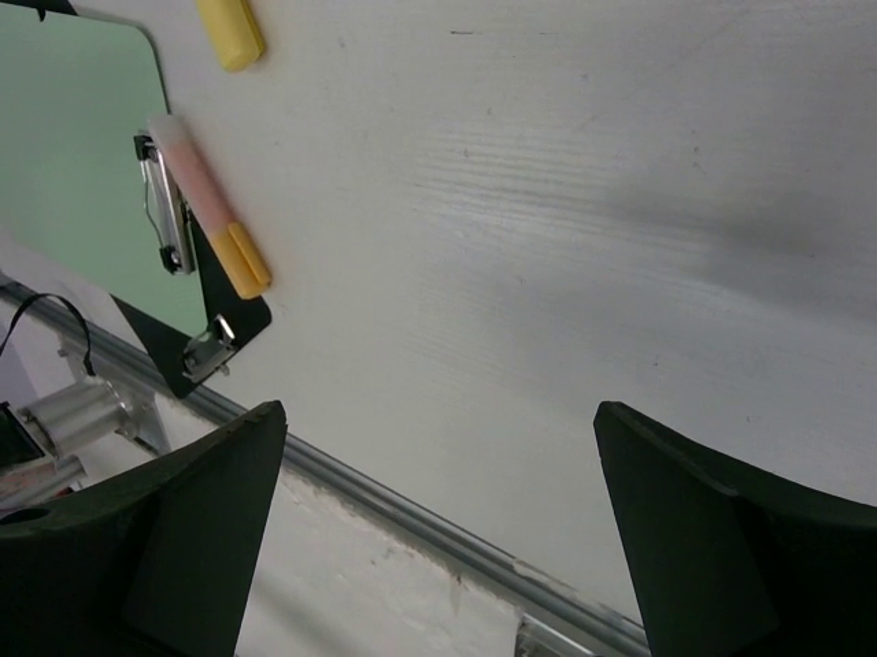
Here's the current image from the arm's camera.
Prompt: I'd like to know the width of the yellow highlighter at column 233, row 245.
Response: 0.020 meters

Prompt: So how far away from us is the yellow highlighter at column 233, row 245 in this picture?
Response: 0.323 meters

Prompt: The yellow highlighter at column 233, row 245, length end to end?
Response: 0.118 meters

